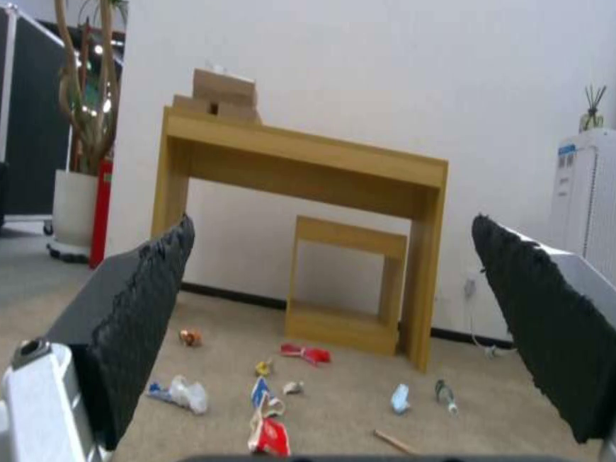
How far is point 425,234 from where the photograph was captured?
170.3cm

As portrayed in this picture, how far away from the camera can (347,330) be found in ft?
5.750

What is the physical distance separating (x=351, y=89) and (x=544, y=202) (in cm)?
138.7

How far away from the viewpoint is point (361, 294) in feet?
7.275

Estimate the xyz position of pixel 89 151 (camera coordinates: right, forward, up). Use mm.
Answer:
(-1587, 2471, 437)

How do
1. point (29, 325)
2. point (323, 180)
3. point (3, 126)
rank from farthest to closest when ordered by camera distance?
point (3, 126) → point (323, 180) → point (29, 325)

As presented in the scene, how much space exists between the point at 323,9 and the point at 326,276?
50.50 inches

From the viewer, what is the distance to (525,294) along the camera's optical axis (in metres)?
0.094

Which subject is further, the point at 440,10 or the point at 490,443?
the point at 440,10

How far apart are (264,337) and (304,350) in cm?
27.6

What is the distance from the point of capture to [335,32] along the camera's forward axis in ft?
7.142

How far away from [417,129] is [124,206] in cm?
191.4

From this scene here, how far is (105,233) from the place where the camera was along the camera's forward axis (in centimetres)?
226.0

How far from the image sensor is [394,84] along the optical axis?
7.182 ft

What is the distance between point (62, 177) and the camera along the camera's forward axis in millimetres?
2296

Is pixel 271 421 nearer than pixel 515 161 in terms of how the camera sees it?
Yes

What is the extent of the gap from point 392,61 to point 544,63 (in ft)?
3.281

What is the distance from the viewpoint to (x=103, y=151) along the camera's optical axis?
8.261 ft

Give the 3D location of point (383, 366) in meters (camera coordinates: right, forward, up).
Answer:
(0.352, 1.601, -0.473)

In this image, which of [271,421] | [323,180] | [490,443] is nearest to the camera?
[271,421]

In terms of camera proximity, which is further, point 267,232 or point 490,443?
point 267,232

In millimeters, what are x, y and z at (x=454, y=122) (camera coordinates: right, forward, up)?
(947, 2202, 530)

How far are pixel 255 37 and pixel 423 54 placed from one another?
1.072m
